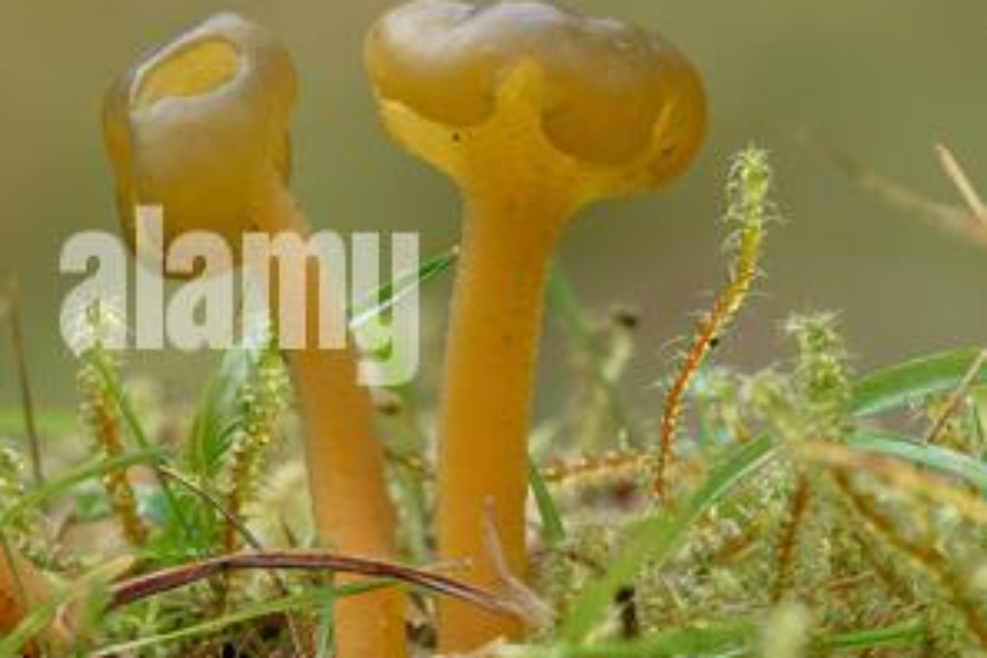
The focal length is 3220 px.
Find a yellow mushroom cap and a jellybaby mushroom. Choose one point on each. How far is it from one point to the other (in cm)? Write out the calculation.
Yellow mushroom cap: pixel (549, 71), depth ≈ 17.6 cm
Jellybaby mushroom: pixel (520, 194), depth ≈ 18.5 cm
Offset across the image ≈ 0.6 cm
Depth offset = 18.5 − 17.6 = 0.9 cm
Distance = √(offset across the image² + depth offset²) = √(0.6² + 0.9²) = 1.1 cm
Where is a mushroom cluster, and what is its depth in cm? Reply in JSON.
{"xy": [227, 181], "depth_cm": 18.2}
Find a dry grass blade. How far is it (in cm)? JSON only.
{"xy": [300, 566], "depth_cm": 18.9}
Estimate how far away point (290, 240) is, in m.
0.19
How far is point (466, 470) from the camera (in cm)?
18.9
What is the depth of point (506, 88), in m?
0.18
